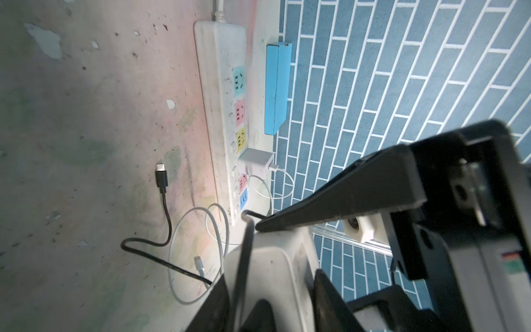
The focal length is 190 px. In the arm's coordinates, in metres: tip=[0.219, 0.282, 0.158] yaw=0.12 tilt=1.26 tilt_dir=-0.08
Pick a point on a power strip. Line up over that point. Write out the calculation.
Power strip: pixel (220, 38)
Where the gripper would land: (72, 204)
Gap right in the image: about 0.177 m
Gap up in the image: about 0.081 m
Image right, in the arm's axes = (cos(yaw), sin(yaw)) = (cos(0.12), sin(0.12)) = (0.993, 0.120)
Image up, in the arm's axes = (-sin(yaw), cos(yaw)) = (-0.120, 0.993)
Move = gap right * image right + gap up * image up = 0.177 * (0.993, 0.120) + 0.081 * (-0.120, 0.993) = (0.166, 0.102) m
Goal = tip + move = (0.219, 0.282) + (0.166, 0.102) = (0.385, 0.384) m
Distance to move = sqrt(0.166^2 + 0.102^2) = 0.195 m
Already lined up (within 0.02 m)? 0.195 >= 0.02, so no
